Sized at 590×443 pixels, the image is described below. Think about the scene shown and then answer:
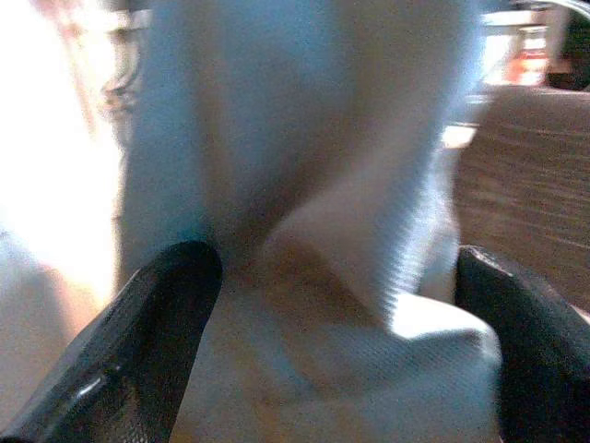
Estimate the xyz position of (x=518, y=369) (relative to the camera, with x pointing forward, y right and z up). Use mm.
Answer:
(66, 40, -25)

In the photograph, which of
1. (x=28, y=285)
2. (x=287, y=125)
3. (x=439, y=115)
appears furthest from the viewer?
(x=28, y=285)

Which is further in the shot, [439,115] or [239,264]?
[239,264]

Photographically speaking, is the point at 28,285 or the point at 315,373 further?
the point at 28,285

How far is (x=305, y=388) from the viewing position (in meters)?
0.093

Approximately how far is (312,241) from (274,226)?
0.013 meters

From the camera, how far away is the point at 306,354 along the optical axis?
3.60 inches

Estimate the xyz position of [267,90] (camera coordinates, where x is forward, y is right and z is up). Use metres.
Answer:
(0.082, -0.007, 0.031)

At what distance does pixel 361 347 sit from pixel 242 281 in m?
0.036

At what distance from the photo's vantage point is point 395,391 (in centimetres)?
7.7

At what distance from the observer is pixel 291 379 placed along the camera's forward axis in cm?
9.4

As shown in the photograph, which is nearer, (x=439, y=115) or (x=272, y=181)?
(x=439, y=115)

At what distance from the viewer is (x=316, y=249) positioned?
83 mm

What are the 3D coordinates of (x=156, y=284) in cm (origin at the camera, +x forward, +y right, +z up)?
(7.1, -2.7, -1.1)

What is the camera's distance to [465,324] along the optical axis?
72 mm

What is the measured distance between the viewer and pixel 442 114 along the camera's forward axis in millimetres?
62

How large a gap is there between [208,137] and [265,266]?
0.114ft

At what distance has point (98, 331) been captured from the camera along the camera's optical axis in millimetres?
61

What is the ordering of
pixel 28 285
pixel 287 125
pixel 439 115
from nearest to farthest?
1. pixel 439 115
2. pixel 287 125
3. pixel 28 285

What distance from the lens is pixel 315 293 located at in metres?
0.086

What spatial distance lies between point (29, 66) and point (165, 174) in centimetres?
26.2

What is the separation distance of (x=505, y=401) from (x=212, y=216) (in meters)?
0.075

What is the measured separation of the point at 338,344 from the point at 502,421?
34mm
